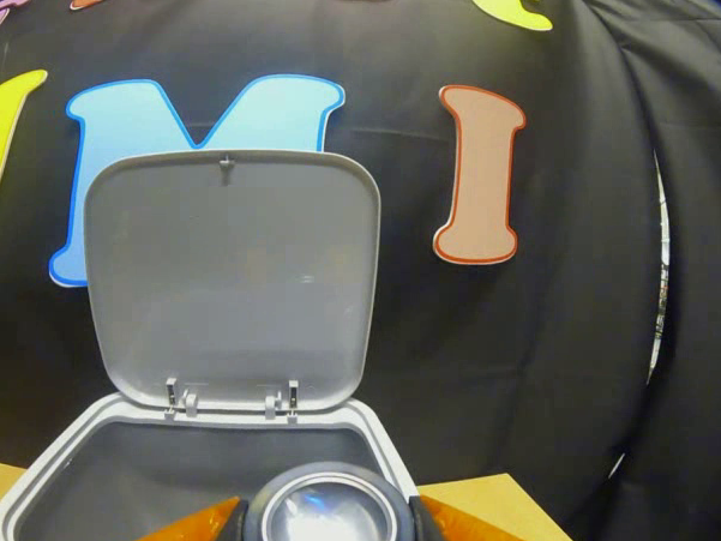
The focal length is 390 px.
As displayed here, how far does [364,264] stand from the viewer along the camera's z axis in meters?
0.234

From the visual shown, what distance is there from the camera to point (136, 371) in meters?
0.229

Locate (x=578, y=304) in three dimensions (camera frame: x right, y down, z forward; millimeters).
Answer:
(350, 43, 543)

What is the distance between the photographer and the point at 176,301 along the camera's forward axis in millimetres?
222

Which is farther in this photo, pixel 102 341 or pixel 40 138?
pixel 40 138

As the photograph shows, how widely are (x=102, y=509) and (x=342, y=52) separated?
609 mm

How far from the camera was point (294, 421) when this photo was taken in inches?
9.33

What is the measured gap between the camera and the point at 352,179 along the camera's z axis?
223mm

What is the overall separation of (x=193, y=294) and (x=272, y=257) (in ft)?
0.187

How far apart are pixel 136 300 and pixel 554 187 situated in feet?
1.876

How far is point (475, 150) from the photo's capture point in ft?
1.630

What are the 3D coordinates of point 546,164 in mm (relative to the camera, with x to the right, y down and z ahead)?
(286, -198, 528)

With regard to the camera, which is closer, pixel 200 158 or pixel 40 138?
pixel 200 158

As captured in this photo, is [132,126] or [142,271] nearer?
[142,271]

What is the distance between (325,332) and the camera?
0.238 meters

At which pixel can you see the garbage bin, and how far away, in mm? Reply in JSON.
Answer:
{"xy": [59, 499], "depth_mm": 127}

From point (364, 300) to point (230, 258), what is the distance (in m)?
0.087

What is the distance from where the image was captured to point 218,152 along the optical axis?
20.7cm
